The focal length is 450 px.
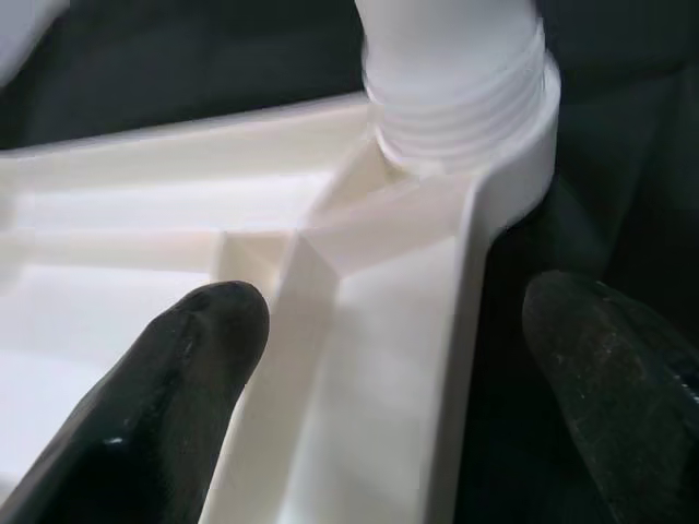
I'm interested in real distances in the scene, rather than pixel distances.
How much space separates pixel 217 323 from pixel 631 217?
143 mm

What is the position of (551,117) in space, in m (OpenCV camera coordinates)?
(0.060, -0.045, 0.134)

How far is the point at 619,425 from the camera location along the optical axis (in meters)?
0.070

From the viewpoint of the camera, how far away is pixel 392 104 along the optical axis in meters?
0.134

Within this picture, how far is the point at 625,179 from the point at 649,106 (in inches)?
1.40

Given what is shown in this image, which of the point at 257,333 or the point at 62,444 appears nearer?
the point at 62,444

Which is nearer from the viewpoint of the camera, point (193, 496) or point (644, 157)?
point (193, 496)

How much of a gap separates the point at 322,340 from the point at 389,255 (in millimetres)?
38

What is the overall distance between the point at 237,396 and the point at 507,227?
0.392 feet

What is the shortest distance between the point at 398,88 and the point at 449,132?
0.020 metres

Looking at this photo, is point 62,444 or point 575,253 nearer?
point 62,444

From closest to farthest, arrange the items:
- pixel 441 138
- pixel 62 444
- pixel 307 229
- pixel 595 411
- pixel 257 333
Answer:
1. pixel 62 444
2. pixel 595 411
3. pixel 257 333
4. pixel 441 138
5. pixel 307 229

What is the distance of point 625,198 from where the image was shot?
156 millimetres

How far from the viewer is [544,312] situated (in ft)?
0.305

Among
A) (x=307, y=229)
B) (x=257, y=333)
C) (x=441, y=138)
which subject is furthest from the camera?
(x=307, y=229)

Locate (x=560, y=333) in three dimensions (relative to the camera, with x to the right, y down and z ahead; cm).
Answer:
(4.0, 1.3, 8.6)

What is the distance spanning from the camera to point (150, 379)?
0.061 metres

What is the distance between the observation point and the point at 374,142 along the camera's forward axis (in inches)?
6.59

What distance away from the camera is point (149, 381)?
0.198ft

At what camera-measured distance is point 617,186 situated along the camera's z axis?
0.159 metres

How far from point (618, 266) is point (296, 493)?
0.420 ft

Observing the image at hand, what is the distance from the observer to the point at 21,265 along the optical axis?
0.925 ft

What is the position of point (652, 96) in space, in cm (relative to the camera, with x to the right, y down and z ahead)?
(11.6, -6.6, 17.0)
